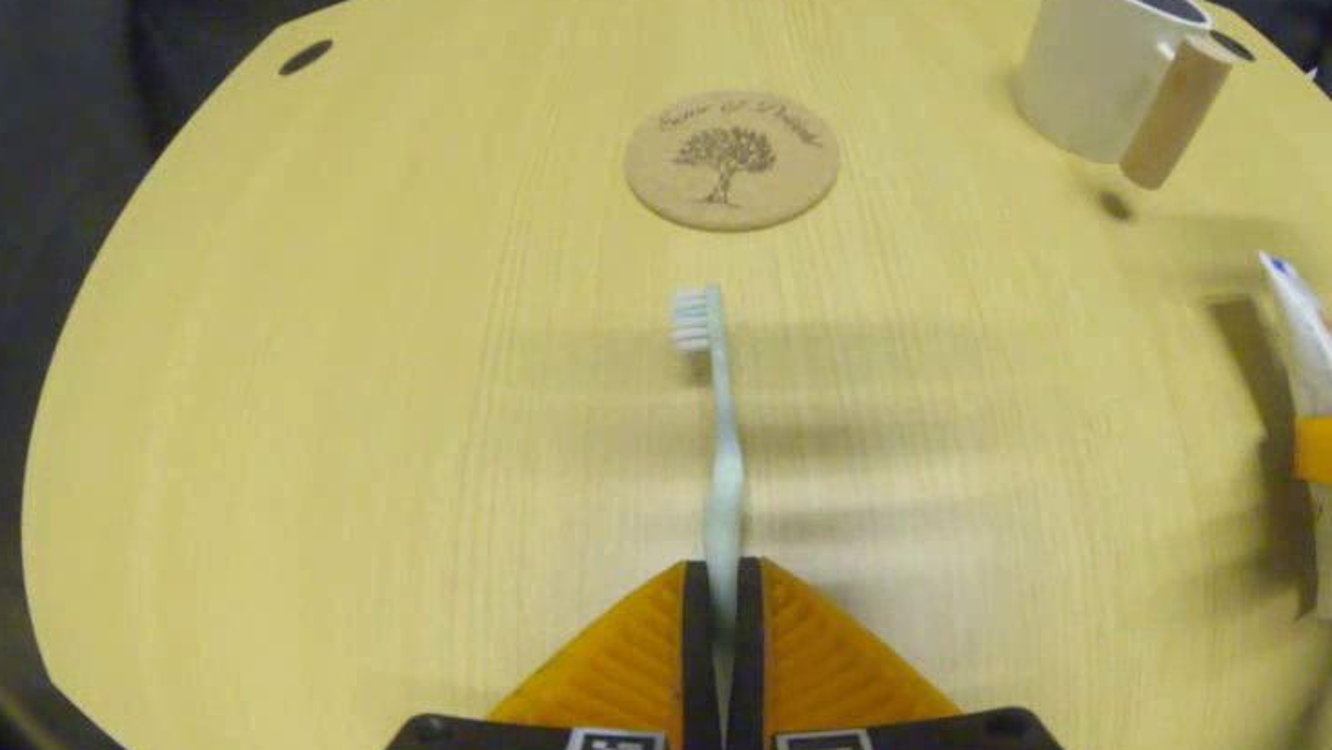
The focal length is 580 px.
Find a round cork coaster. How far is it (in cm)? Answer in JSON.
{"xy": [732, 161], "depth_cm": 25.3}
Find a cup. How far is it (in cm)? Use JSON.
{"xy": [1121, 79], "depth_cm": 20.7}
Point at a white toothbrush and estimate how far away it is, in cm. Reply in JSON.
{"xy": [699, 337], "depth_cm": 18.3}
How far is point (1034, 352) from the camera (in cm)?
20.2
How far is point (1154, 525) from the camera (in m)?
0.163
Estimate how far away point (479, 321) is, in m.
0.217
